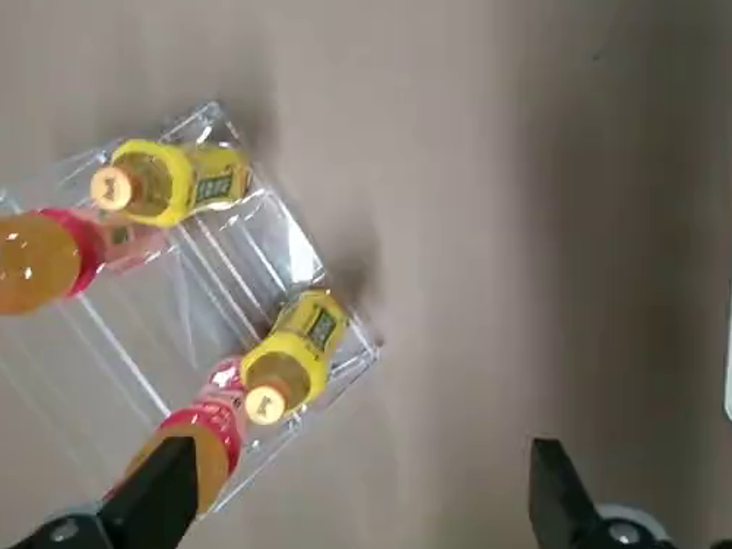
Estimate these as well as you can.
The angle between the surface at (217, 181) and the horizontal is 89°.
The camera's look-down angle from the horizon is 76°.
